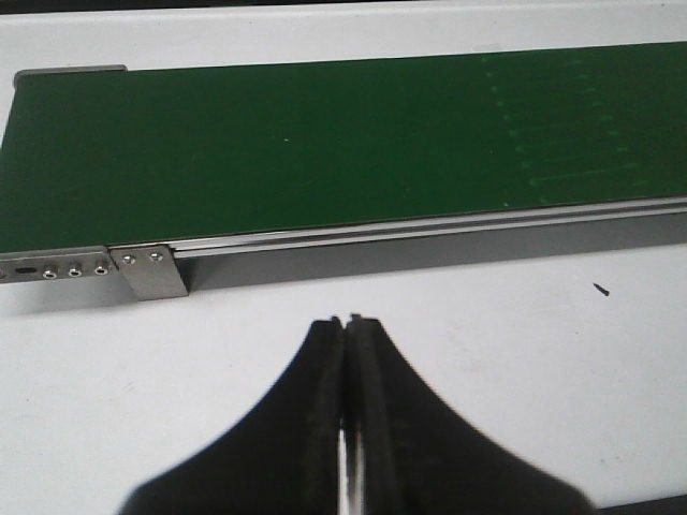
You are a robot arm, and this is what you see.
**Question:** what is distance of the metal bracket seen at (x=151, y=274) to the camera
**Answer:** About 34.0 cm from the camera.

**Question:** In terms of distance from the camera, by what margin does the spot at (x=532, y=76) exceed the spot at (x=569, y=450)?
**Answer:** The spot at (x=532, y=76) sits 7.5 cm further back.

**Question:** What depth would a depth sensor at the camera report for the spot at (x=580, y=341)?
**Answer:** About 36.8 cm from the camera.

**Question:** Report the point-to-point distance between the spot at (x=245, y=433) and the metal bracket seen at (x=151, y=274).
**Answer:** About 28.9 cm, straight-line.

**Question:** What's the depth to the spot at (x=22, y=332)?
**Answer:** I'd estimate 35.4 cm.

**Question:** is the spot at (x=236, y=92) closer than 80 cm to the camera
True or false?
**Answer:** true

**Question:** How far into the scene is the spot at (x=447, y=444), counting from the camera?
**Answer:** Its depth is about 7.0 cm.

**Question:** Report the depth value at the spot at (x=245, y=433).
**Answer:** Maybe 7.3 cm.

